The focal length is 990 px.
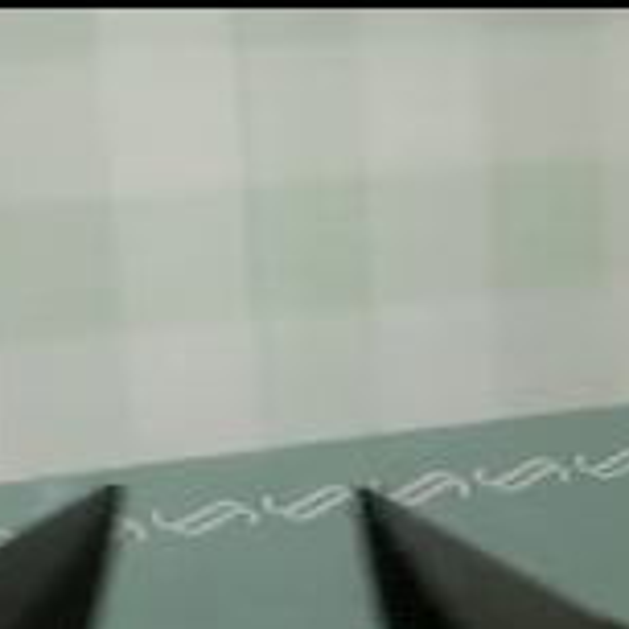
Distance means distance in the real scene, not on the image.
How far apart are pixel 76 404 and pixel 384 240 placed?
0.107m

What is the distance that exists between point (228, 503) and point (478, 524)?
0.272 ft

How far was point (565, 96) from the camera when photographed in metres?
0.321

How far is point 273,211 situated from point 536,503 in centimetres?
12.9

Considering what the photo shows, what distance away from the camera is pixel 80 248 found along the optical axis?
289 mm

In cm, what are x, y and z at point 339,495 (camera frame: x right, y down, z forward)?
(0.8, 5.7, 31.1)

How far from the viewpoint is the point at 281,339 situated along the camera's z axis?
0.304 meters

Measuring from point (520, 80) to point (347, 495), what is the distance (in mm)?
141

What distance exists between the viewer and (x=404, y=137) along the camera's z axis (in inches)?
12.19

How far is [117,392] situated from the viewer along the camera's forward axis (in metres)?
0.294

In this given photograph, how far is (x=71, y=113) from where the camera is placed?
0.287 m

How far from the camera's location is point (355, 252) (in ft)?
1.011

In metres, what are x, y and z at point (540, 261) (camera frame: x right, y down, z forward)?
(0.072, -0.017, 0.322)

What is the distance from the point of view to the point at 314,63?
302 millimetres

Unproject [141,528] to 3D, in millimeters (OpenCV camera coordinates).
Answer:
(-53, 65, 297)

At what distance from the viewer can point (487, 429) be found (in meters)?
0.321

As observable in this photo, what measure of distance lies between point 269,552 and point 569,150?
159 mm

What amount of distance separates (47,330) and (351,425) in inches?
3.86
